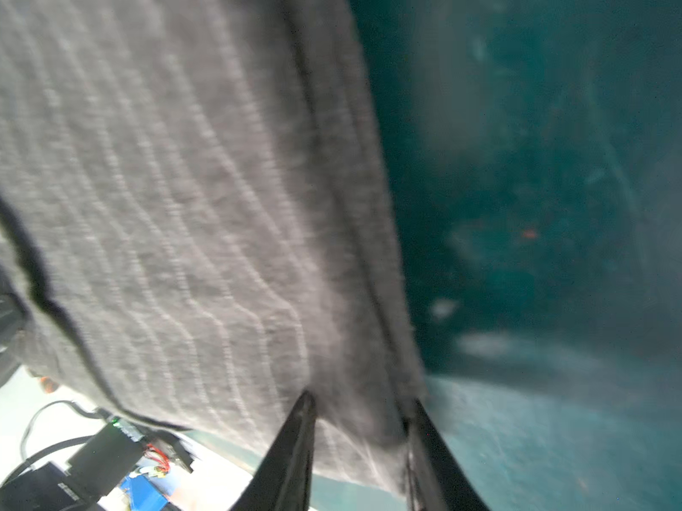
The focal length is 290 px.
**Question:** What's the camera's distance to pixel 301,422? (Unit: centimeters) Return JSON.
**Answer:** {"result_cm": 8.6}

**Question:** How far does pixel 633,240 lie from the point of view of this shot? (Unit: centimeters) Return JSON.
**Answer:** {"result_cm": 5.6}

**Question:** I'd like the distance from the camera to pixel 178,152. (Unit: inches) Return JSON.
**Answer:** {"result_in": 2.4}

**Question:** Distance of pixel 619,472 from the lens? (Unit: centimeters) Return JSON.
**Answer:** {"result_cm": 8.6}

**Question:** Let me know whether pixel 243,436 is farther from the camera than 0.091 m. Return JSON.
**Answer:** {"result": true}

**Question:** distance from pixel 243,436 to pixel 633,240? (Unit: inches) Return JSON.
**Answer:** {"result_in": 5.9}

